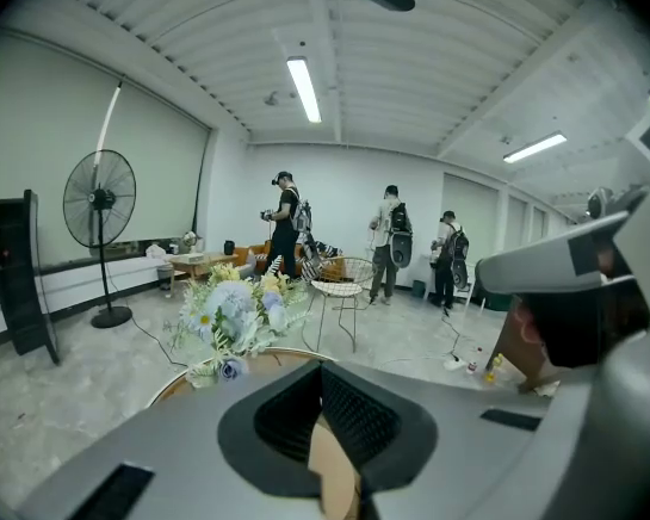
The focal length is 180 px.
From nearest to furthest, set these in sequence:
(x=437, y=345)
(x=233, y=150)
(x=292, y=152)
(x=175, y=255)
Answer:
(x=437, y=345)
(x=175, y=255)
(x=233, y=150)
(x=292, y=152)

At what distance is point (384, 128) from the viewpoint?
2721mm

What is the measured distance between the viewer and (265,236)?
11.697ft

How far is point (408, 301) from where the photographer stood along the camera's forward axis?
277.2 cm

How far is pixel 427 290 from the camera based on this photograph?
9.864 feet

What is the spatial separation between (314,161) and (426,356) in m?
3.59

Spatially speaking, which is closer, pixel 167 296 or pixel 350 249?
pixel 167 296

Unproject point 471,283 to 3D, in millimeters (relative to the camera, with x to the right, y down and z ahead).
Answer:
(2766, 387, 2864)

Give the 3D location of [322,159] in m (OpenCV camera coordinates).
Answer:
(-0.032, -1.987, 3.324)

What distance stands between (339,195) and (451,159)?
235.5 centimetres

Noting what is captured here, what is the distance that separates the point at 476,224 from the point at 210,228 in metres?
5.21

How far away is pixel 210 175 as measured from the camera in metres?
2.53

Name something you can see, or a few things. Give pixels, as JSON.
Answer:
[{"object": "standing fan", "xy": [97, 197]}, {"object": "wire chair", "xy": [341, 286]}]

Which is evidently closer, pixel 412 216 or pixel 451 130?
pixel 451 130

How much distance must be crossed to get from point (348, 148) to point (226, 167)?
2330mm

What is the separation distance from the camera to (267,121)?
2796 mm

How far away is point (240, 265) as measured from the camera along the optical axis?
8.671ft

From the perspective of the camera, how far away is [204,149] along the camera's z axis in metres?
2.48
